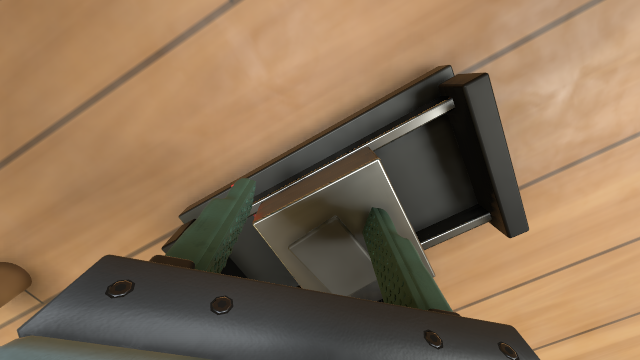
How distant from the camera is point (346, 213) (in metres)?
0.154

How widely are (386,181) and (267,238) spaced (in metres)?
0.084

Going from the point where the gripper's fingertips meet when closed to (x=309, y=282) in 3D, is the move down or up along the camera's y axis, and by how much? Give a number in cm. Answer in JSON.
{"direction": "down", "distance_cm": 5.6}

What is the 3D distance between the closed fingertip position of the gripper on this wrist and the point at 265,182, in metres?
0.059

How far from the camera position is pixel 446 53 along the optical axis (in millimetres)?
180

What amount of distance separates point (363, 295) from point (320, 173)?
0.096 metres

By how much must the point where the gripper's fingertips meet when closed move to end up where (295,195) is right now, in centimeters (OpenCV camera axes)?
(-1.1, -0.7, 0.5)

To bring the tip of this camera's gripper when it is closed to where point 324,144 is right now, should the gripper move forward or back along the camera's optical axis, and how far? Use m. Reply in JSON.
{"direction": "forward", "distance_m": 0.032}

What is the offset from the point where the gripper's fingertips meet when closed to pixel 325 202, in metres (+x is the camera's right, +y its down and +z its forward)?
(0.008, -0.003, -0.001)

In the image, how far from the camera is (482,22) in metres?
0.173

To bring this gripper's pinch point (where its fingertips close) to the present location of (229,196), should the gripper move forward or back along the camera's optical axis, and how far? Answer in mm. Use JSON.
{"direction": "back", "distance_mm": 32}

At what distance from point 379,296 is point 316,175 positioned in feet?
0.335

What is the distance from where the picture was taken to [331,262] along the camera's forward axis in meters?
0.163

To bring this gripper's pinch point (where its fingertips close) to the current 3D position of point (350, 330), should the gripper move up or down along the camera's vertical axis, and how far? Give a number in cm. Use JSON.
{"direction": "down", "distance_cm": 1.7}

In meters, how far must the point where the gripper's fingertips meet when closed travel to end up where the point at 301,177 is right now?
0.033

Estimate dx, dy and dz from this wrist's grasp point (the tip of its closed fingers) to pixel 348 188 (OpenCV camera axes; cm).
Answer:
(2.2, -1.2, -0.4)

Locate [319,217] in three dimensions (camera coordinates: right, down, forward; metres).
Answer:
(0.000, 0.024, 0.155)

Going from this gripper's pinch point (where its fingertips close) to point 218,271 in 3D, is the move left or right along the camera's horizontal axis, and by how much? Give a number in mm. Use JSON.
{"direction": "left", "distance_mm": 34}

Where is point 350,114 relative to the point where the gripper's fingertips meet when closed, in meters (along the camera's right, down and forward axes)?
(0.029, -0.069, 0.042)

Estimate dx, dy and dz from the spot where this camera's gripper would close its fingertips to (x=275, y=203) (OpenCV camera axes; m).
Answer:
(-0.025, -0.001, 0.012)
